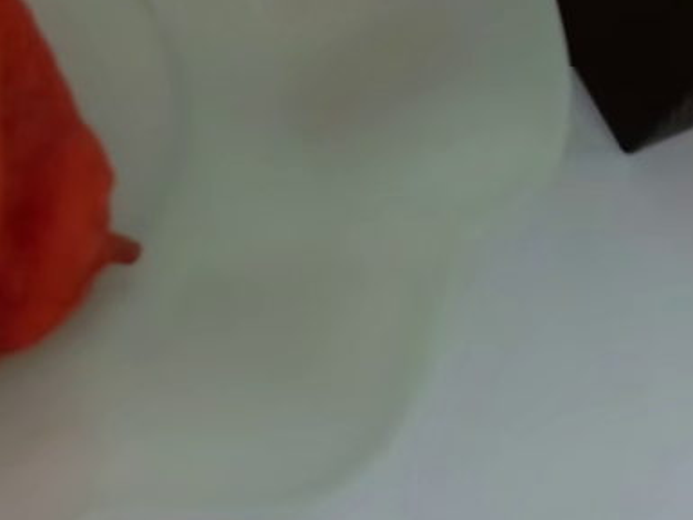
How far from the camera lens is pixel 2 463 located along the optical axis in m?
0.18

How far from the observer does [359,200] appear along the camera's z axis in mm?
211

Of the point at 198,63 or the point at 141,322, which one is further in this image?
the point at 198,63

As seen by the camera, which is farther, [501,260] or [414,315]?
[501,260]

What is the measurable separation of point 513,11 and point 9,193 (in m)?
0.10

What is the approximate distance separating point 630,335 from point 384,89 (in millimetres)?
81

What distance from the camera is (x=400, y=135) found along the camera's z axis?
214 mm

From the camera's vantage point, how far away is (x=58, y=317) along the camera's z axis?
19.5 cm

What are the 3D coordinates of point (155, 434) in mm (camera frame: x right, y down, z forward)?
(-32, 29, 184)

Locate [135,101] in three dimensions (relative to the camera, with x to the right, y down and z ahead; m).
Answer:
(-0.045, -0.034, 0.238)

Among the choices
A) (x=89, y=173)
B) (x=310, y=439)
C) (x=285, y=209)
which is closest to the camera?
(x=310, y=439)

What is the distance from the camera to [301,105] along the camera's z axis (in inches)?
9.31

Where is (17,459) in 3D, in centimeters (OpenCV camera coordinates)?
(-5.5, 3.3, 18.3)

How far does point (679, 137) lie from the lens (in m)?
0.27

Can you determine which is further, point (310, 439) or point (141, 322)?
point (141, 322)

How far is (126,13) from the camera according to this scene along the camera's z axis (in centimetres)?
24.6

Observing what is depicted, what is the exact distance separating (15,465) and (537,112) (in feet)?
0.36

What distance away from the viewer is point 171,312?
21.7 cm

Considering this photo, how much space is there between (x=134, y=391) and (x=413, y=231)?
2.31 inches

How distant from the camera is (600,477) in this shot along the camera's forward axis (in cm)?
23.2

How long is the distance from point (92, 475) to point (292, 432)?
0.03 metres

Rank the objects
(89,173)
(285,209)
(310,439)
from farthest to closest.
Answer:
1. (285,209)
2. (89,173)
3. (310,439)
